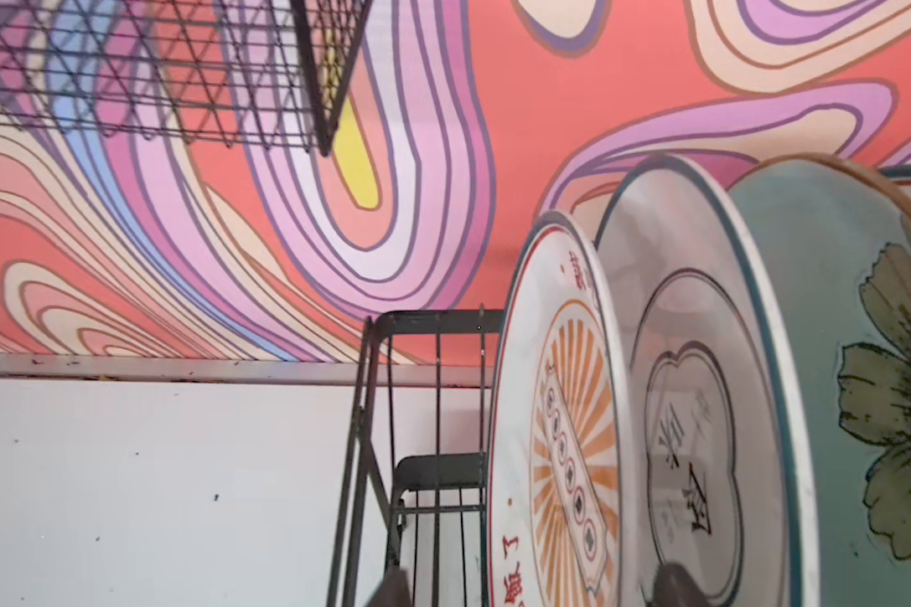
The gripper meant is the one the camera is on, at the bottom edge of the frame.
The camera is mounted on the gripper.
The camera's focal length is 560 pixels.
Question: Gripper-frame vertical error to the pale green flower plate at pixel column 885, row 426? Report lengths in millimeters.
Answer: 24 down

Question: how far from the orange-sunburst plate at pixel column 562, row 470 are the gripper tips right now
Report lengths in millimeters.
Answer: 108

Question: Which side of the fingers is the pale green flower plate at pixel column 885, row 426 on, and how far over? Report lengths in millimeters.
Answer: 100 to the right

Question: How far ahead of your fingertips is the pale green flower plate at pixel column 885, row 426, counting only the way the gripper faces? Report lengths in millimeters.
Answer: 70

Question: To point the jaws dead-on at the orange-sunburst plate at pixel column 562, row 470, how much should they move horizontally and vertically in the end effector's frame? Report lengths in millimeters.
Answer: 6 to the right, 60 down

